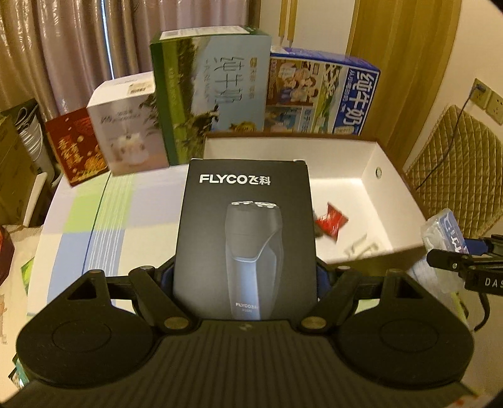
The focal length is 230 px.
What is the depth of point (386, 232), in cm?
39.5
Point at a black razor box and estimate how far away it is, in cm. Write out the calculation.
Pixel: (246, 238)
Edges: (177, 240), (314, 242)
Size in the image = √((314 - 177)² + (242 - 240)²) = 137 px
Actual size ≈ 7.4 cm
Distance = focal length × actual size / size in the image = 230 × 7.4 / 137 = 12.4 cm
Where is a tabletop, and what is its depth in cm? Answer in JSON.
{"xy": [94, 219], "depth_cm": 38.8}
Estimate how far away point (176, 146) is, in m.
0.46
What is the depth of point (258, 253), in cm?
11.7
